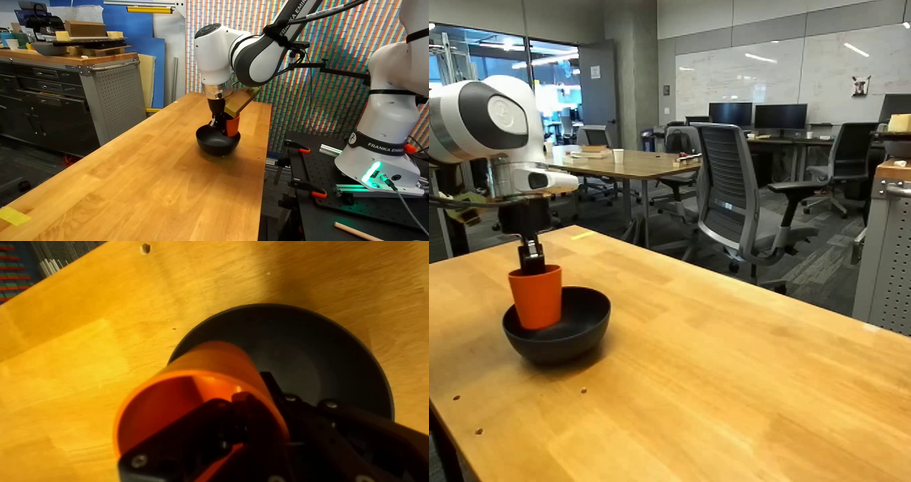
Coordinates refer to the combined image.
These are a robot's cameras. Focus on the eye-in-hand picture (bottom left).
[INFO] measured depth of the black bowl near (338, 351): 19.4 centimeters
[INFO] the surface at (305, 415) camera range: 10.5 centimeters
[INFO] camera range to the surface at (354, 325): 21.6 centimeters
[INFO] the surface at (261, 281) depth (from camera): 23.0 centimeters
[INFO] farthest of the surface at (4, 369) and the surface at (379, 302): the surface at (4, 369)
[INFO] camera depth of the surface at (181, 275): 25.1 centimeters
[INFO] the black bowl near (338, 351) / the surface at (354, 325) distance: 4.2 centimeters
